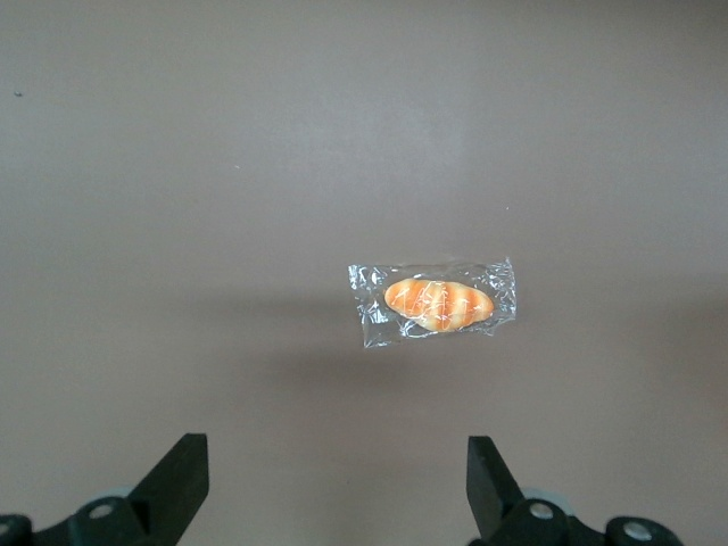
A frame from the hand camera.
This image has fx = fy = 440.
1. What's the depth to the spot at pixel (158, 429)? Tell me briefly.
563 mm or so.
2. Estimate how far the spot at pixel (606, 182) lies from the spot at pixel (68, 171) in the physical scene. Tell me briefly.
roughly 647 mm
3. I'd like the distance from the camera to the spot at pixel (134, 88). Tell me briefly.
It's 505 mm away.
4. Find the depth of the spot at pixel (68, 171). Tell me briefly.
The spot at pixel (68, 171) sits about 515 mm away.
